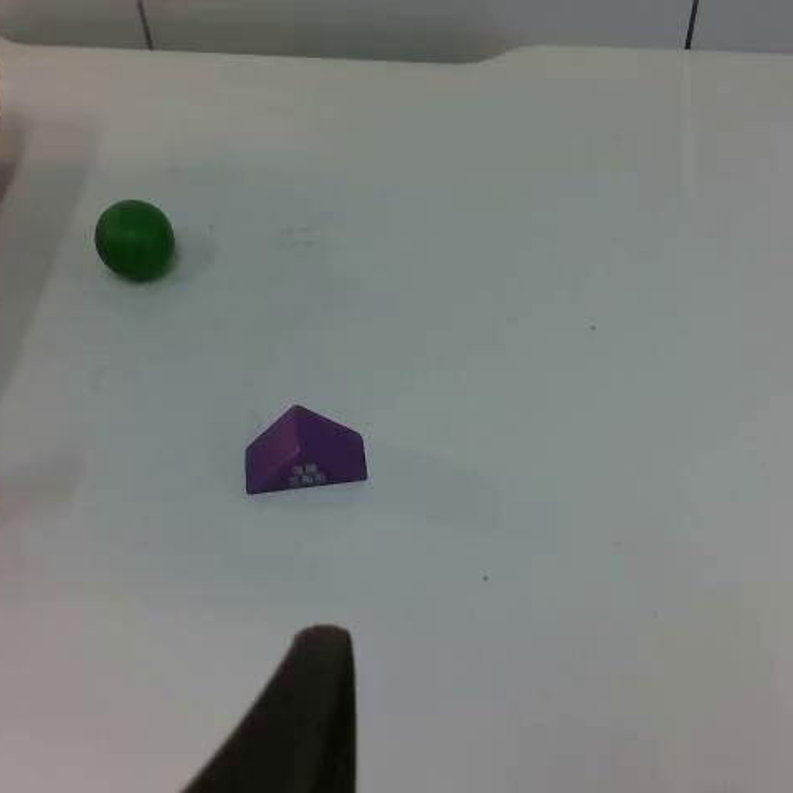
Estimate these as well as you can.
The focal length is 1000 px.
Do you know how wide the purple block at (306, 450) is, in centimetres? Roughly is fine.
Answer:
4 centimetres
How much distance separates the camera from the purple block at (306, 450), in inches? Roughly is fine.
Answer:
18 inches
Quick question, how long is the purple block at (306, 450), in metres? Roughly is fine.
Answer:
0.06 metres
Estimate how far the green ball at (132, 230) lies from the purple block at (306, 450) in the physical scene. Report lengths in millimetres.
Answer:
185 millimetres
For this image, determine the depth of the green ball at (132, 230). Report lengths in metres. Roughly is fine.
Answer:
0.56 metres
